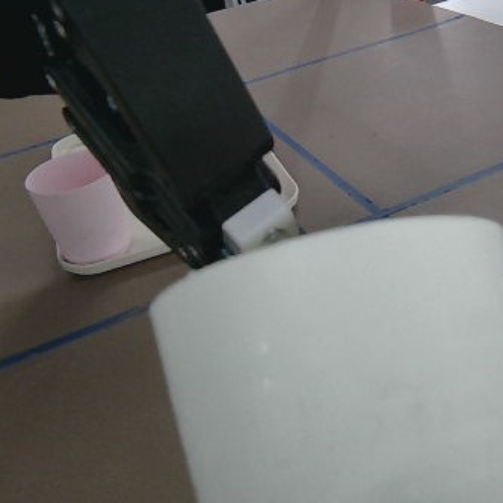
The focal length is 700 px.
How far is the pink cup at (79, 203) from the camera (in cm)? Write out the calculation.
Real size ≈ 9.9 cm
Edge pixels: (55, 157), (108, 257)
Size in the image = √((108 − 55)² + (257 − 157)²) = 113 px
Distance from the camera = focal length × real size ÷ size in the image = 700 × 9.9 ÷ 113 = 61.3 cm
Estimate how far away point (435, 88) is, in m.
0.843
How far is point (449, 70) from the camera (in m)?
0.890
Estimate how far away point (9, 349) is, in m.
0.523
